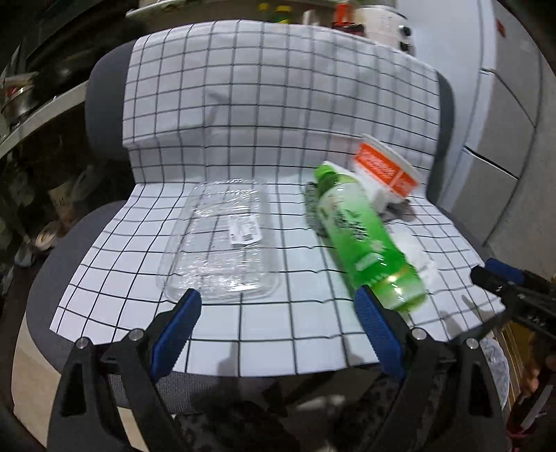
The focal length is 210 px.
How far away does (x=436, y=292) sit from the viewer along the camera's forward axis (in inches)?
8.74

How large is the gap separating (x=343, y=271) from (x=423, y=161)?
15.00 inches

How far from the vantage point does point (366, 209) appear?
206 mm

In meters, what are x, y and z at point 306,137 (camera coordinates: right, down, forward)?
(0.055, -0.182, 0.372)

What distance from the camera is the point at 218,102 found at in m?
0.308

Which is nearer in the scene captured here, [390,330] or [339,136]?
[390,330]

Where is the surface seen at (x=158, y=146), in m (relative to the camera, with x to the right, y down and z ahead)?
(-0.226, -0.166, 0.337)

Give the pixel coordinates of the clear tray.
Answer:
(222, 250)

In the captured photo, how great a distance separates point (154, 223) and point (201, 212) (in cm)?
8.3

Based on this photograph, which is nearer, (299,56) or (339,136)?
(299,56)

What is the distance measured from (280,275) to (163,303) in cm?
13.3

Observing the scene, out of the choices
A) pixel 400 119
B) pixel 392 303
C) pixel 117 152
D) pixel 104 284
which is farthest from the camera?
pixel 400 119

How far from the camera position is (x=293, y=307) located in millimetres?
199

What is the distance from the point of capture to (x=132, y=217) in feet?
1.050

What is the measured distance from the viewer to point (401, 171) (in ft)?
0.931

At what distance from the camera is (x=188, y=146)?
0.348 metres

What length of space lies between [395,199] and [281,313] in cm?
26.7

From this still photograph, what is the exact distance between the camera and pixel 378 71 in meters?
0.308
